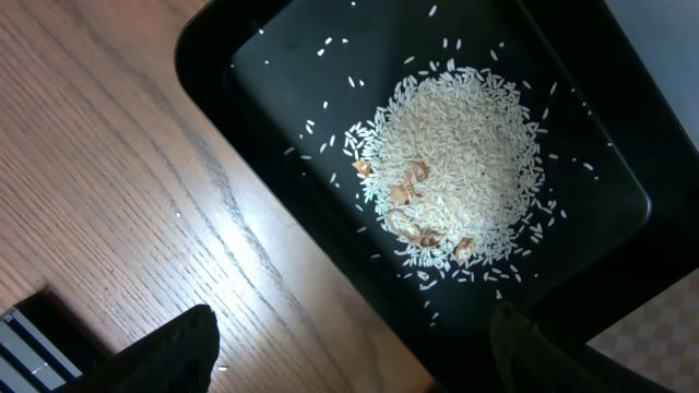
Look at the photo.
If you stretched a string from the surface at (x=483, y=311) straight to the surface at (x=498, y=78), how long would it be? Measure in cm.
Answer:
15.4 cm
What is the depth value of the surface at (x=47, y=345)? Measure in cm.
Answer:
23.6 cm from the camera.
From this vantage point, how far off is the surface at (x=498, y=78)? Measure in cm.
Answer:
Looks like 21.3 cm.
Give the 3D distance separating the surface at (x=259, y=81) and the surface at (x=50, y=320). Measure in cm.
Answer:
~21.7 cm
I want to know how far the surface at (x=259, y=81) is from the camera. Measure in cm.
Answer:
About 21.4 cm from the camera.
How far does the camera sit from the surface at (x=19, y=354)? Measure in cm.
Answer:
The depth is 23.5 cm.
